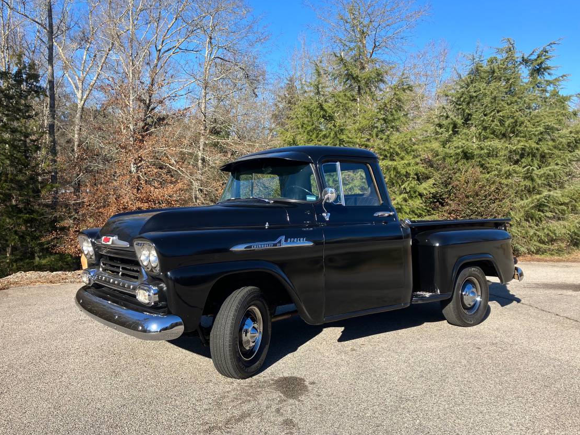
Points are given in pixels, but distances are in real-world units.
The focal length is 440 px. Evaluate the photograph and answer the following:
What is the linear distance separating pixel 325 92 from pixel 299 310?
11691 millimetres

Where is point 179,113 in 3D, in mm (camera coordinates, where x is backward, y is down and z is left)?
(-16232, -3862, 4115)

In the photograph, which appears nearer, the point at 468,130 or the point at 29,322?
the point at 29,322

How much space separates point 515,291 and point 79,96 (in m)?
21.9

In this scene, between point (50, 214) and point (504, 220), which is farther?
point (50, 214)

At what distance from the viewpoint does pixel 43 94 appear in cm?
1594

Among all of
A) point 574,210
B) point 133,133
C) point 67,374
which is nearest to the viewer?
point 67,374

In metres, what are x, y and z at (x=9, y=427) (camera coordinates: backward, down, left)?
(-2.87, 1.38, 1.85)

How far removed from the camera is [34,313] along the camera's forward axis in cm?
599

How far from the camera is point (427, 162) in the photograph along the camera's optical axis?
16509mm

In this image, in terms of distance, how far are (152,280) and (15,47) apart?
84.8 ft

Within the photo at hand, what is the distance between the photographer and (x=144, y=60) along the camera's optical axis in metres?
19.1

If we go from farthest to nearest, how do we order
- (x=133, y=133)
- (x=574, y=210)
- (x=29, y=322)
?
(x=574, y=210), (x=133, y=133), (x=29, y=322)

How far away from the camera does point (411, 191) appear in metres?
13.6

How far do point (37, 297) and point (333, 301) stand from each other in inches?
214

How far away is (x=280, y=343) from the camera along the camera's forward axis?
4.78 metres

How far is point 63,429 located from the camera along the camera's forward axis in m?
2.85

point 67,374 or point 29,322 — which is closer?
point 67,374

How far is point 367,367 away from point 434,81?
29.4 m

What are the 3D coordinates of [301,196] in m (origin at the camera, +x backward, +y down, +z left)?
(-4.30, -0.21, -0.11)

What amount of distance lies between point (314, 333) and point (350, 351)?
2.48ft

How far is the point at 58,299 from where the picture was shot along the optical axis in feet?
22.7

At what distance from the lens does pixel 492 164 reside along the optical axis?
51.4 ft
